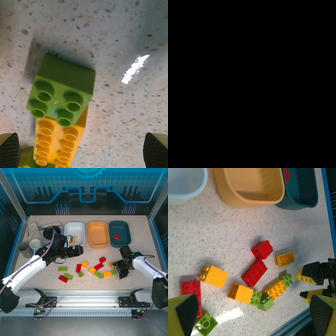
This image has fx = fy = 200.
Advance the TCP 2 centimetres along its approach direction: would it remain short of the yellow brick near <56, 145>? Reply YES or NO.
YES

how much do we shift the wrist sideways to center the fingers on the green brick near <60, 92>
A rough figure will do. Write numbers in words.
One centimetre to the left

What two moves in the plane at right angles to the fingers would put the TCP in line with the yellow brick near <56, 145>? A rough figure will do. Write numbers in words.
Two centimetres to the left, four centimetres down

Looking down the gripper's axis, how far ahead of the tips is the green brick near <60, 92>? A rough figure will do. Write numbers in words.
Two centimetres

